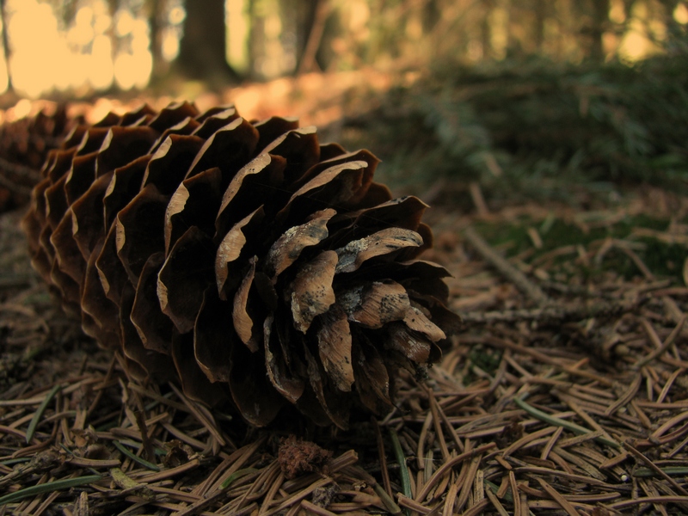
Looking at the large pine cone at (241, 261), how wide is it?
Close to 48 mm.

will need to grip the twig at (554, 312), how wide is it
That'd be about 3 mm.

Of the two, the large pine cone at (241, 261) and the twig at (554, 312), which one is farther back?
My answer is the twig.

